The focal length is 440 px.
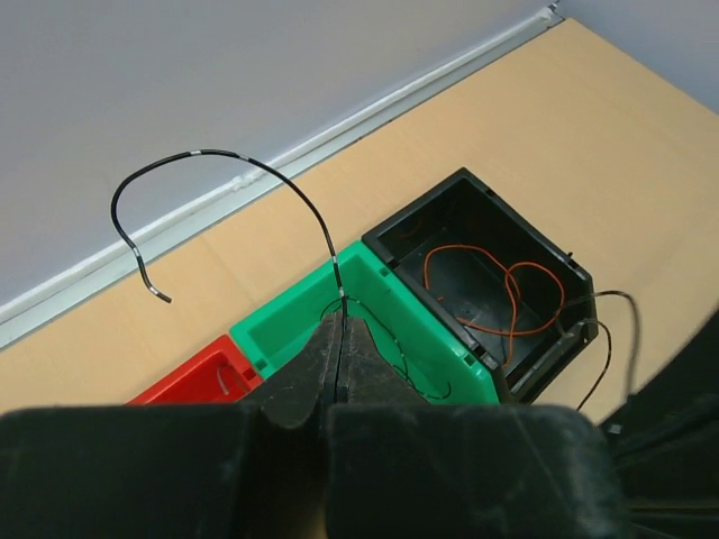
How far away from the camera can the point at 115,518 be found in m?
0.029

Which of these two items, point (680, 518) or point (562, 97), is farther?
point (562, 97)

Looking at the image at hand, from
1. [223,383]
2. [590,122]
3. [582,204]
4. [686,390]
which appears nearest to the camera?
[686,390]

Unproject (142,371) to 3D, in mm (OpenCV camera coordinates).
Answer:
(-184, 79, 363)

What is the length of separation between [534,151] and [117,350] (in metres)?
0.476

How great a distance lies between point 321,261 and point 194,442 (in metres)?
0.390

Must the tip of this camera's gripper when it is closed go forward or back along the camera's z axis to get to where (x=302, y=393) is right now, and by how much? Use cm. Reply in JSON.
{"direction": "back", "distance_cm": 6.7}

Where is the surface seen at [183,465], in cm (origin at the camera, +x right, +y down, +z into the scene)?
(-1.3, 1.4, 3.2)

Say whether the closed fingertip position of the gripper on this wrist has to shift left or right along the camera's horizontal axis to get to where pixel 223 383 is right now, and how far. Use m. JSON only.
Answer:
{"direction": "left", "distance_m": 0.095}

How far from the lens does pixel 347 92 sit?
490mm

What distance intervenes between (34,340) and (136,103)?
217mm

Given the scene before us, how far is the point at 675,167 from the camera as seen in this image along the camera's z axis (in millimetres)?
508

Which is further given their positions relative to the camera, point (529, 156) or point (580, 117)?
point (580, 117)

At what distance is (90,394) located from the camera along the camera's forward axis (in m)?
0.352

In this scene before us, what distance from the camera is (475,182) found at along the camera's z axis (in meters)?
0.376

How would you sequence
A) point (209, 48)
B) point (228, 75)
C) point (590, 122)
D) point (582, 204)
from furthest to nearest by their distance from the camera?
point (590, 122) > point (582, 204) > point (228, 75) > point (209, 48)

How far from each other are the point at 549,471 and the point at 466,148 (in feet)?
1.660

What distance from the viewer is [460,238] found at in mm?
434

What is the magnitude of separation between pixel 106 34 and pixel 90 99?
48 millimetres

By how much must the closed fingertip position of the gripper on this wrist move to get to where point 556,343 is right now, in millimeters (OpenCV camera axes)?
(162, 38, 203)

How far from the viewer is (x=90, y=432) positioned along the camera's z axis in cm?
3.3

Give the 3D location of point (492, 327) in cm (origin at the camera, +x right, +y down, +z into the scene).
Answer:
(11.8, 4.7, 39.8)

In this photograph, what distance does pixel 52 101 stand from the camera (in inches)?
11.43

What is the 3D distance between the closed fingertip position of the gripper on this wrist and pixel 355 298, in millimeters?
227

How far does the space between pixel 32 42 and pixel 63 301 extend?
0.739 ft

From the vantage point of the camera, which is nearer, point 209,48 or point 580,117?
point 209,48

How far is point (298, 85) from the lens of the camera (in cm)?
43.2
